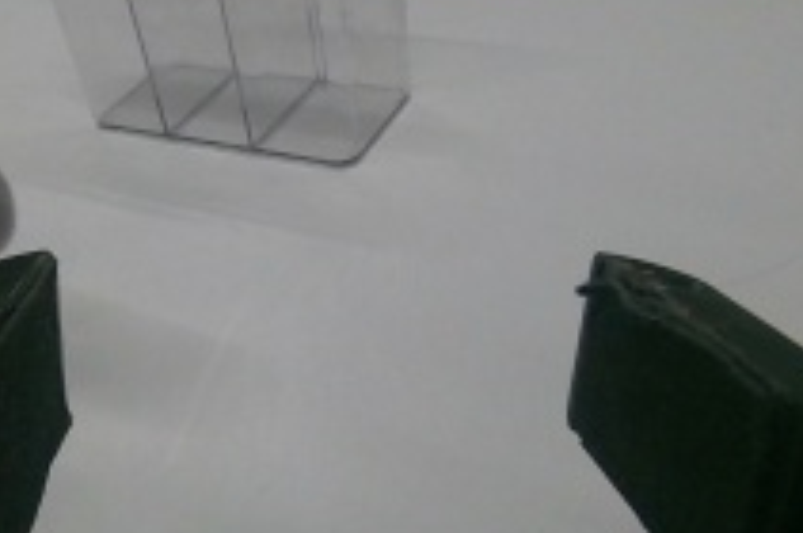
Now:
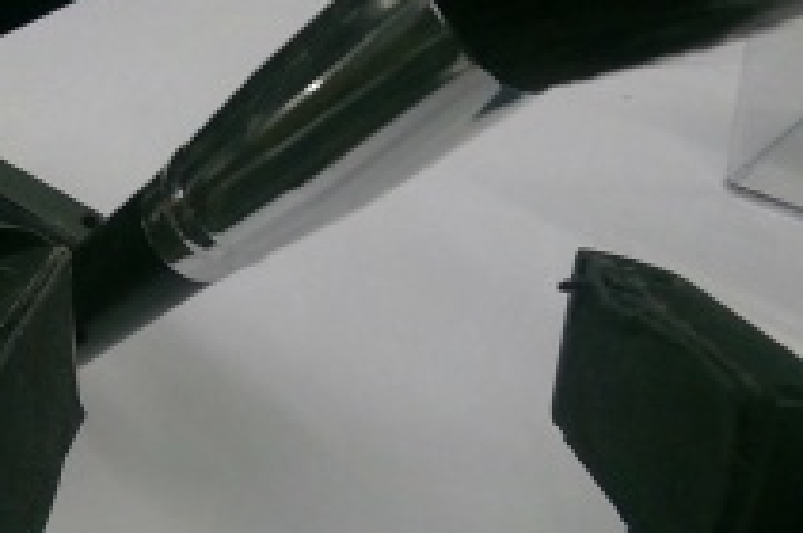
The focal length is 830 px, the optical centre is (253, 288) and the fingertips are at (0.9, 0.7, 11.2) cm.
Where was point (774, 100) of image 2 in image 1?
[112, 66]
